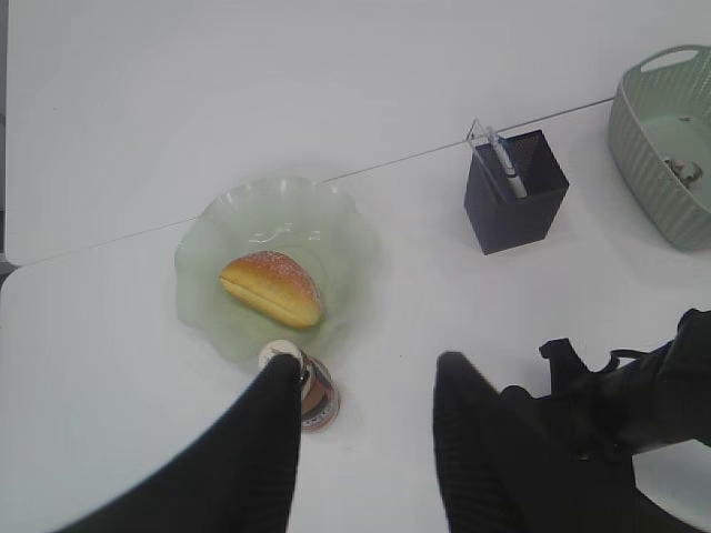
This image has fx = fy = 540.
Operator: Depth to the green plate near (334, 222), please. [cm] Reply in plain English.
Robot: Judging by eye, the green plate near (334, 222) is 61.5cm from the camera.
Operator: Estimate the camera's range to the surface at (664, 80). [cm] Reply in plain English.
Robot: The surface at (664, 80) lies at roughly 63.0cm from the camera.
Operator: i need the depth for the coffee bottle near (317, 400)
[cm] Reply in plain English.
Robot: The coffee bottle near (317, 400) lies at roughly 46.1cm from the camera.
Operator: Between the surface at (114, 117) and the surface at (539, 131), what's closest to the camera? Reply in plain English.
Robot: Between the surface at (114, 117) and the surface at (539, 131), the lens is nearest to the surface at (539, 131).
